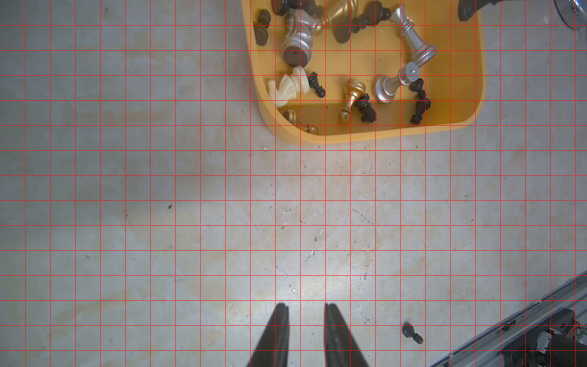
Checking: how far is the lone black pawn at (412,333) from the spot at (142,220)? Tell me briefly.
Around 32.4 centimetres, point to point.
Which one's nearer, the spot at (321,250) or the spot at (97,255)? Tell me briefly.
The spot at (97,255) is closer.
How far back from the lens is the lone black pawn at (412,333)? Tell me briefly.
Close to 26.0 centimetres.
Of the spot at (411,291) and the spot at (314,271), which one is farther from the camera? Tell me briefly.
The spot at (411,291) lies farther out.
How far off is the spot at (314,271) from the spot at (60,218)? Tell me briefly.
Roughly 22.1 centimetres in a straight line.
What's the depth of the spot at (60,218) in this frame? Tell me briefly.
That's 15.7 centimetres.
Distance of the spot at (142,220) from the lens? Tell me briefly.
That's 17.4 centimetres.
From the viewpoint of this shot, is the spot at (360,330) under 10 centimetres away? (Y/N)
N
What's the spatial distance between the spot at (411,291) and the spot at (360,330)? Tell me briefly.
The distance is about 8.5 centimetres.
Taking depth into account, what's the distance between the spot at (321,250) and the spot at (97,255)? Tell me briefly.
19.8 centimetres or so.
